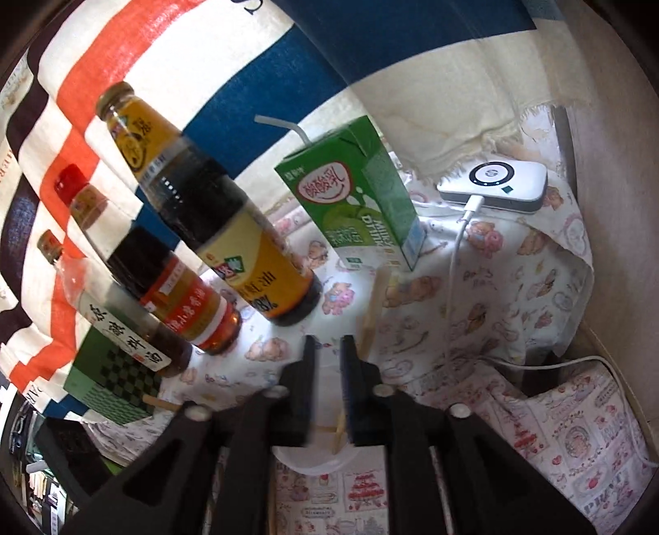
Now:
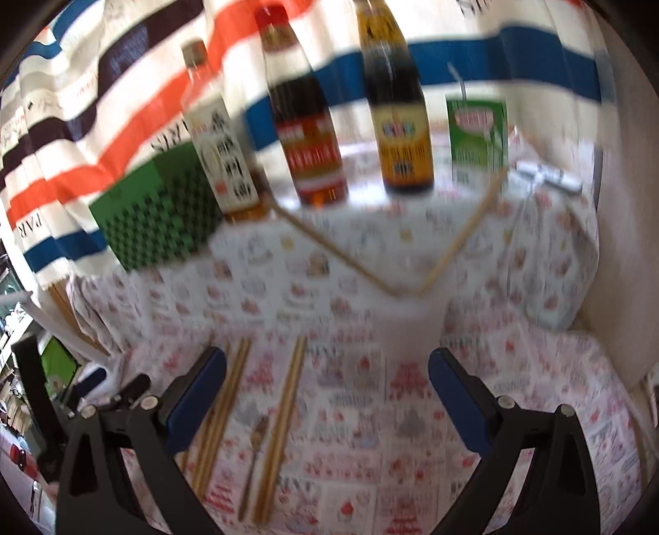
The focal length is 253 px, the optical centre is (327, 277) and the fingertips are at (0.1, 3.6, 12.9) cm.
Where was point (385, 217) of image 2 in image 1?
[271, 361]
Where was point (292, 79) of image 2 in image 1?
[116, 246]
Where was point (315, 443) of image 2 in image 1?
out of view
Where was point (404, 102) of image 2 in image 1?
[219, 231]
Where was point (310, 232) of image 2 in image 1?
[220, 385]
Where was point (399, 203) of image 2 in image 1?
[279, 341]
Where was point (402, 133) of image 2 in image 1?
[233, 274]
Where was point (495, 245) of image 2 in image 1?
[431, 327]
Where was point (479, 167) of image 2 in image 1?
[366, 245]
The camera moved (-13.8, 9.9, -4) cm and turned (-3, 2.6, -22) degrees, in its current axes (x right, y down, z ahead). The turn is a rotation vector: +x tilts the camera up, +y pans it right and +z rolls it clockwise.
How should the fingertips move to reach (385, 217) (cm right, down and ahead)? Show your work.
Same point in image 1: (271, 361)
Lens distortion: small
With the camera's turn undone = (271, 361) rotated by (3, -2.6, 22) degrees = (235, 319)
Shift in x = 235 - 385 = -150 px
Pixels from centre = 235 - 327 = -92 px
Depth = (focal length * move right - pixels from centre * move ahead) / shift = (253 * (-13.8) - (-92) * (-4)) / (-150) = (-3491.4 - 368) / (-150) = -3859.4 / (-150) = 25.7 cm
Right of the camera: about 6.1 cm
Down from the camera: about -6.4 cm
Offset = (right, down, depth) - fingertips = (6.1, -6.4, 25.7) - (0.1, 3.6, 12.9) = (6.0, -10.0, 12.8) cm
Would the fingertips close on that exact spot? no
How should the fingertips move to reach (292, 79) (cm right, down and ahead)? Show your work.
Same point in image 1: (116, 246)
Lens distortion: too large to triangulate
Estimated depth: about 19.8 cm
Right of the camera: about -3.6 cm
Down from the camera: about -20.4 cm
Offset = (right, down, depth) - fingertips = (-3.6, -20.4, 19.8) - (0.1, 3.6, 12.9) = (-3.7, -24.0, 6.9) cm
Would the fingertips close on that exact spot? no
